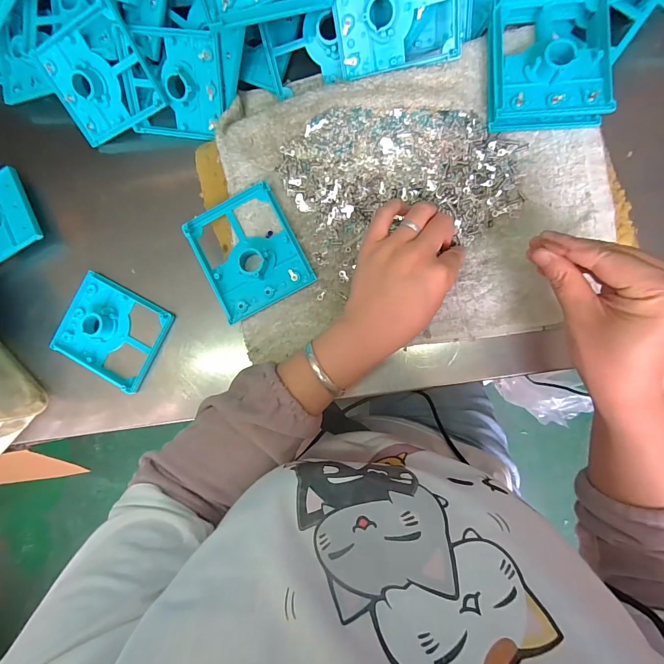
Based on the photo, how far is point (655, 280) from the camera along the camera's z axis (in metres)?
0.216

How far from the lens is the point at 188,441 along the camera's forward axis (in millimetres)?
291

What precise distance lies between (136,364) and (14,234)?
8.01 inches

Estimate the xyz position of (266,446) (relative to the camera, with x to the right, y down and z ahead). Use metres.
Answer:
(-0.053, 0.093, 0.295)

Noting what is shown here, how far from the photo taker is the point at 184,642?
0.167m

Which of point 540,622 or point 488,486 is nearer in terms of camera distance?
point 540,622

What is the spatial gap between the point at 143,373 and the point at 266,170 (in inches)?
10.00

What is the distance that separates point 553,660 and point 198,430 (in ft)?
0.836

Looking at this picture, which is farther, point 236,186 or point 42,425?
point 42,425

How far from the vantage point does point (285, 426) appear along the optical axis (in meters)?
0.290

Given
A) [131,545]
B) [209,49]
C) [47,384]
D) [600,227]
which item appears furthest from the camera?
[47,384]

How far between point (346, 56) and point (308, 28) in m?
0.053

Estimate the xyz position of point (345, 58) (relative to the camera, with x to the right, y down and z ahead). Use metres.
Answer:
(0.014, -0.270, 0.361)

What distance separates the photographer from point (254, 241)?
36.7 centimetres

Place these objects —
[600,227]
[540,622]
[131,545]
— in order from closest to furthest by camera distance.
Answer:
[540,622]
[131,545]
[600,227]

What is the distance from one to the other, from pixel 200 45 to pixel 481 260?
0.353 m

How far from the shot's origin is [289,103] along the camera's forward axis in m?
0.376

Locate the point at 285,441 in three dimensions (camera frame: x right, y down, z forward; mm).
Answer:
(-38, 90, 303)

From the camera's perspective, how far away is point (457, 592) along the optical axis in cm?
19.3

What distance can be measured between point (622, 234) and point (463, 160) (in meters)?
0.161

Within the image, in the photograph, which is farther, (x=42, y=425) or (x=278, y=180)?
(x=42, y=425)

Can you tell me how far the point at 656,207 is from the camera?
379 mm

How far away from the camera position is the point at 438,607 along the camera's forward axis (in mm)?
190
